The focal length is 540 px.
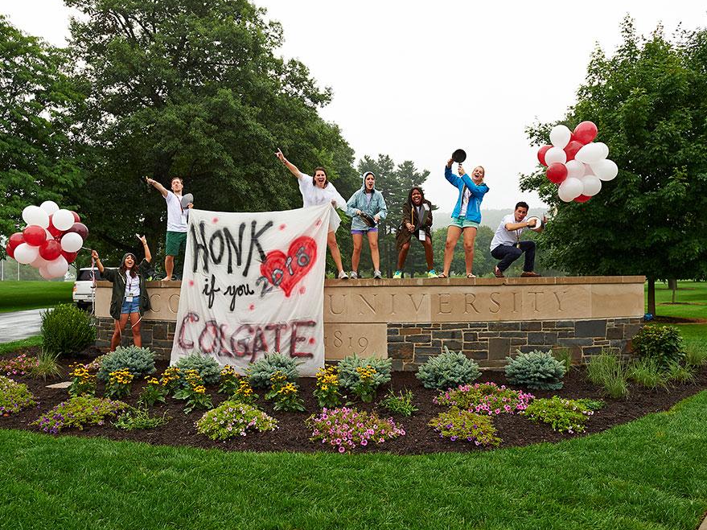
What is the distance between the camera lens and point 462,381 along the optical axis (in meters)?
7.10

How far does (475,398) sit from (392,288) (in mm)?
2235

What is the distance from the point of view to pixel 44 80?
21.2 metres

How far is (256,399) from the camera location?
6.60m

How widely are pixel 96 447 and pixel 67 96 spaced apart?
67.5 feet

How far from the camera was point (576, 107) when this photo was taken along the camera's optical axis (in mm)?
17772

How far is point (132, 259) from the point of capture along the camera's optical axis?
8.73 metres

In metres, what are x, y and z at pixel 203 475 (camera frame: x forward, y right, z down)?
(4.33, -1.22, 1.70)

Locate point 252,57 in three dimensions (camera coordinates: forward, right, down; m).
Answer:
(23.00, -4.35, -8.88)

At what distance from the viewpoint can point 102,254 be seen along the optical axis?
27.1 metres

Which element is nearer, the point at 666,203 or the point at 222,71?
the point at 666,203

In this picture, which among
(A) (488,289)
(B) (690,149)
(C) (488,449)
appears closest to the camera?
(C) (488,449)

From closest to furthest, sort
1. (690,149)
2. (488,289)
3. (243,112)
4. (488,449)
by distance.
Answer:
(488,449)
(488,289)
(690,149)
(243,112)

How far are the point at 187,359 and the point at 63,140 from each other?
18.3 meters

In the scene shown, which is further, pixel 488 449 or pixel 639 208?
pixel 639 208

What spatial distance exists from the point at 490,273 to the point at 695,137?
8683 millimetres

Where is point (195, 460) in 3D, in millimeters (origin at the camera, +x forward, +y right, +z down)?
(4646, -1370, 1696)

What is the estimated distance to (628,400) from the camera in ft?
22.6

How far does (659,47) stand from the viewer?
1741cm

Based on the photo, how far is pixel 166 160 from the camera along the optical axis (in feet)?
75.7

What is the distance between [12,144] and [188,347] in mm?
17425

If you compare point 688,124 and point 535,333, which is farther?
point 688,124

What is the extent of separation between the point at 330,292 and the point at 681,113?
1169cm
